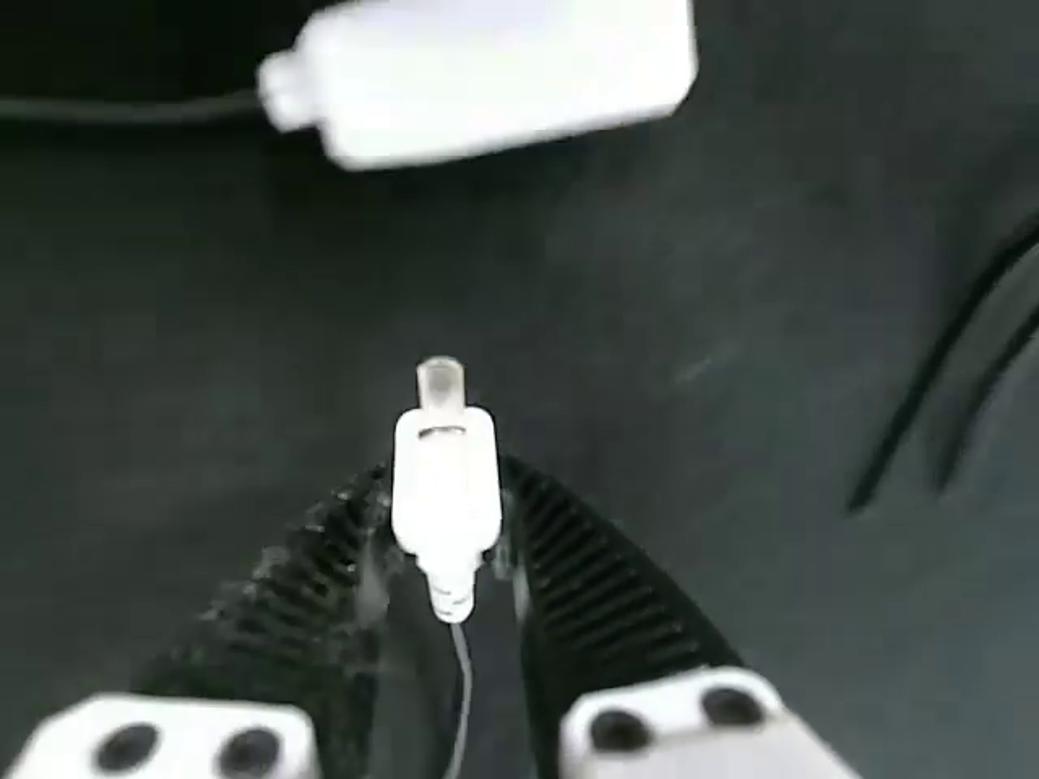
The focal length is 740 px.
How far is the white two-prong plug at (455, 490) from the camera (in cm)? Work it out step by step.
Real span ≈ 1.6 cm
Edges: (393, 490), (499, 490)
Span in pixels = 499 - 393 = 106 px
Distance = focal length * real span / span in pixels = 740 * 1.6 / 106 = 11.2 cm
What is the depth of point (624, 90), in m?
0.104
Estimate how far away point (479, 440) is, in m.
0.116
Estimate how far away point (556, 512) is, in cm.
11.6
